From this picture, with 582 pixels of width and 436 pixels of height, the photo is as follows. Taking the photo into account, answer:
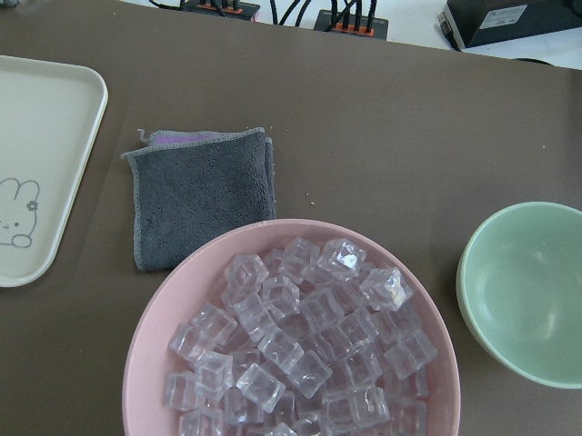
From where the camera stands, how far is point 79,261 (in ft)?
1.219

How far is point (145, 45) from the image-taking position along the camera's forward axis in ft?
1.442

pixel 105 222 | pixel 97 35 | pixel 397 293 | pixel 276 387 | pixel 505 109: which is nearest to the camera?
pixel 397 293

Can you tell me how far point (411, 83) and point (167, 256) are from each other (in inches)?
11.44

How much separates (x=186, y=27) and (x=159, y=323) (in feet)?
1.053

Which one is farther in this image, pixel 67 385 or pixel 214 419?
pixel 67 385

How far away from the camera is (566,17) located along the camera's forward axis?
1.776ft

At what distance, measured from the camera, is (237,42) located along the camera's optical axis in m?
0.440

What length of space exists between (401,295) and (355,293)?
0.031m

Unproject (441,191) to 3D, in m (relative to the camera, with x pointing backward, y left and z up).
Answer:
(-0.389, -0.138, 0.024)

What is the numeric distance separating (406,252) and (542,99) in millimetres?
215

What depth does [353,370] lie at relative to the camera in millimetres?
294

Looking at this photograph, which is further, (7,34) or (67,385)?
(7,34)

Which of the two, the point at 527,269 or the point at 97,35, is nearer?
the point at 527,269

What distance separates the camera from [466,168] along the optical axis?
39.6 cm

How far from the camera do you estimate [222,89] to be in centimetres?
42.3

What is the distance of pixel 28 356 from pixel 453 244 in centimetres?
37.4

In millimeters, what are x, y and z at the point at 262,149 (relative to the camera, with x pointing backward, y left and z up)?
(-388, 27, 62)

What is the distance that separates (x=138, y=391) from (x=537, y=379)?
0.264m

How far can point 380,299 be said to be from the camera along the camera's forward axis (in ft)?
0.915

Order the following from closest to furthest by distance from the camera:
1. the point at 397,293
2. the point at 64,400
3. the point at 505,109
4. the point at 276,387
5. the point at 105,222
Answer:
the point at 397,293 < the point at 276,387 < the point at 64,400 < the point at 105,222 < the point at 505,109

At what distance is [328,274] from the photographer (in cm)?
29.4

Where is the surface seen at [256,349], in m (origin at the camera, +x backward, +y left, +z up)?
(-0.310, 0.026, -0.098)
